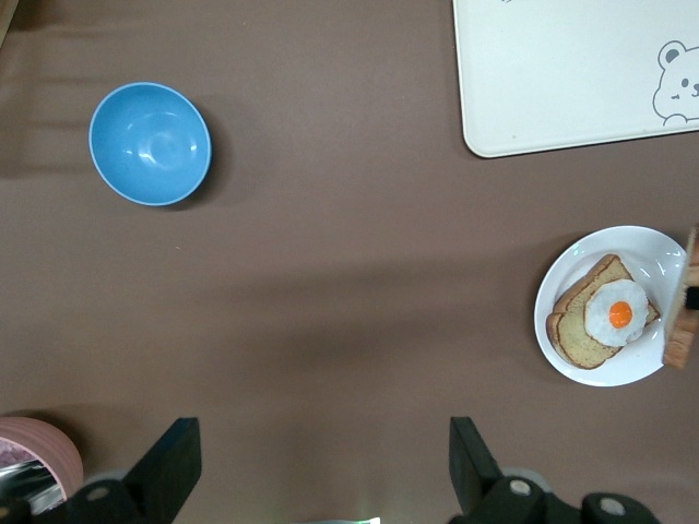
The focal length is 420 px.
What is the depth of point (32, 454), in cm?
51.3
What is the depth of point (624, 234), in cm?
53.5
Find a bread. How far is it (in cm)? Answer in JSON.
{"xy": [569, 337], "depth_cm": 54.2}
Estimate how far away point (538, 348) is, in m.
0.59
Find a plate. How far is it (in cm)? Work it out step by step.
Location: (653, 259)
Endpoints: (588, 385), (621, 227)
Size in pixels = sqrt((621 - 588)^2 + (385 - 227)^2) = 161 px
True size: about 22.2 cm
Distance from the camera = focal length * true size / size in pixels = 420 * 22.2 / 161 = 57.9 cm
